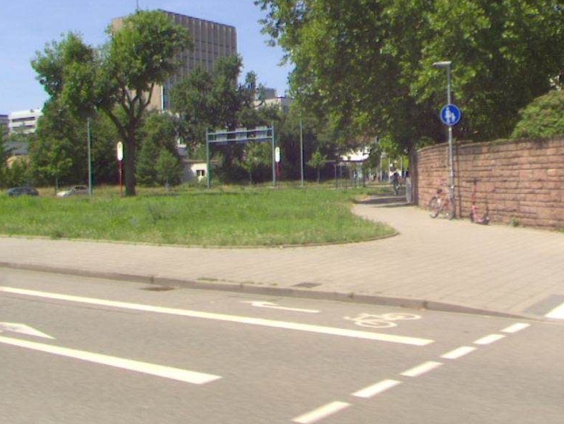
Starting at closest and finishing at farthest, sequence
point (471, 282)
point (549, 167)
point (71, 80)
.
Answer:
1. point (471, 282)
2. point (549, 167)
3. point (71, 80)

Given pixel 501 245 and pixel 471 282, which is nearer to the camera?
pixel 471 282

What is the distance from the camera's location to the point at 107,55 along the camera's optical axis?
141ft

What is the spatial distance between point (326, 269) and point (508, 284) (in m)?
3.21

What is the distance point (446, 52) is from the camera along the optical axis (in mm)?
24967

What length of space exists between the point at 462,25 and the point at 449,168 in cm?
503

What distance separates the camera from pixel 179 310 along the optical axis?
9371mm

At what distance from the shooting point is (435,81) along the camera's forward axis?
25.0 m

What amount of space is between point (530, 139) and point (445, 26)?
837 centimetres

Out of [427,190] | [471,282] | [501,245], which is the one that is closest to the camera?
[471,282]

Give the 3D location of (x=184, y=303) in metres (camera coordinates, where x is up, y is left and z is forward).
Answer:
(-1.18, 1.28, 9.90)

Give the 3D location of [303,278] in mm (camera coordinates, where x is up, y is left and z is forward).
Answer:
(-975, -359, 11200)

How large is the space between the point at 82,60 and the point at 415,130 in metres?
20.2

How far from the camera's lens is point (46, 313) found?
9.32 meters

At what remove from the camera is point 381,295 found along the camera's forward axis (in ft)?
30.7

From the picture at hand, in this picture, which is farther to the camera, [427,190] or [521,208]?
[427,190]

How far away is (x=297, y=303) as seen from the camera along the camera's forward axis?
9744mm

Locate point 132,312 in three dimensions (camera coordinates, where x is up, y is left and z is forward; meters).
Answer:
(-1.20, 1.84, 9.27)

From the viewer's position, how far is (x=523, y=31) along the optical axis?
2547 cm

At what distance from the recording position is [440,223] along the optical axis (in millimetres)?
20670

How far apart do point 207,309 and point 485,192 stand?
12.6 metres

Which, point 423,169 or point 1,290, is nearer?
point 1,290

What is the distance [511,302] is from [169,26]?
3670cm
